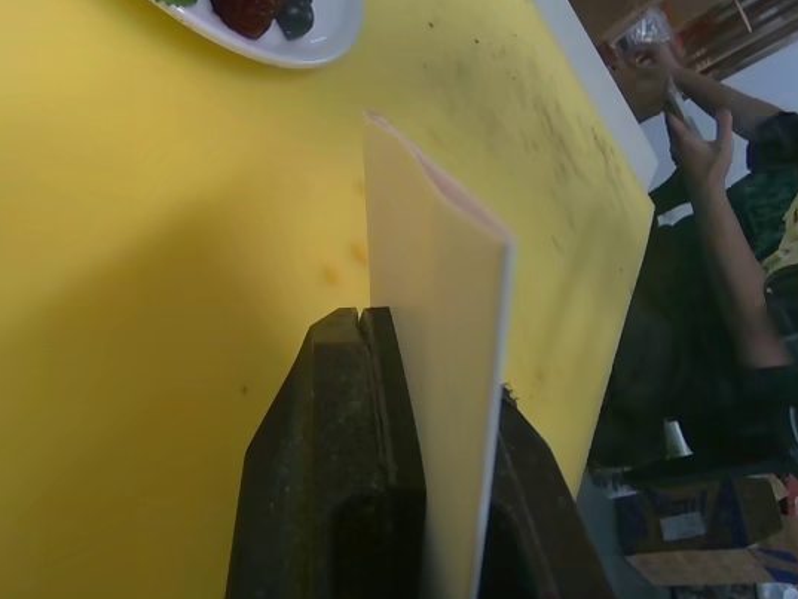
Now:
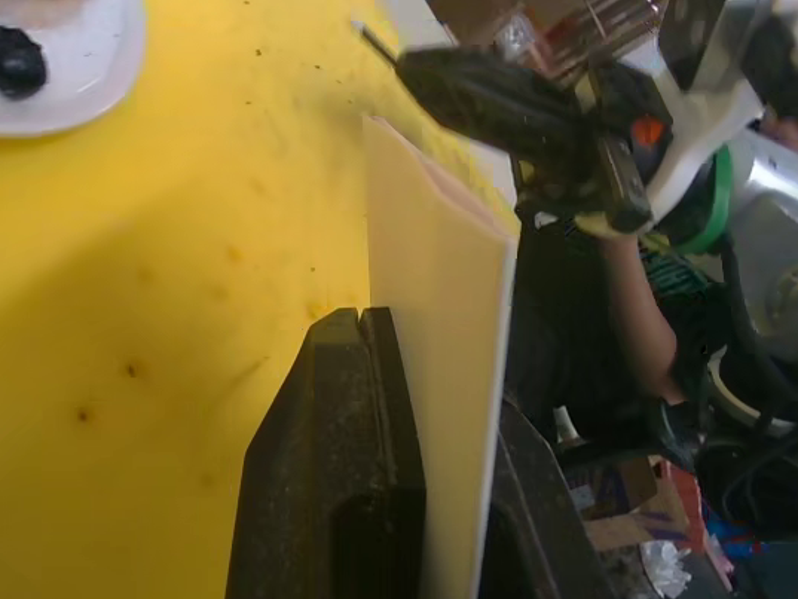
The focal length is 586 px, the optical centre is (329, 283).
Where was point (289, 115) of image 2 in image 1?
[456, 78]
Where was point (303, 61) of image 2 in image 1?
[466, 35]
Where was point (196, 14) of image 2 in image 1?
out of view
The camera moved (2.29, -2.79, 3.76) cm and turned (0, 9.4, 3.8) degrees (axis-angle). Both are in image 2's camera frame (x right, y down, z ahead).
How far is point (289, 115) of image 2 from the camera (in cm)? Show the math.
Match in image 1: (456, 78)
Lens distortion: small
Corrected for the turn = (456, 78) rotated by (0, -9.4, -3.8) degrees = (345, 77)
Parallax in x = 345 - 289 = 56 px
Pixels from centre = 345 - 329 = 16 px
Depth = (focal length * move right - pixels from centre * move ahead) / parallax = (586 * 2.29 - 16 * 3.76) / 56 = (1341.94 - 60.16) / 56 = 1281.78 / 56 = 22.9 cm
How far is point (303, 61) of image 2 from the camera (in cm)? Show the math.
Match in image 1: (466, 35)
Lens distortion: small
Corrected for the turn = (466, 35) rotated by (0, -9.4, -3.8) degrees = (351, 35)
Parallax in x = 351 - 303 = 48 px
Pixels from centre = 351 - 329 = 22 px
Depth = (focal length * move right - pixels from centre * move ahead) / parallax = (586 * 2.29 - 22 * 3.76) / 48 = (1341.94 - 82.72) / 48 = 1259.22 / 48 = 26.2 cm
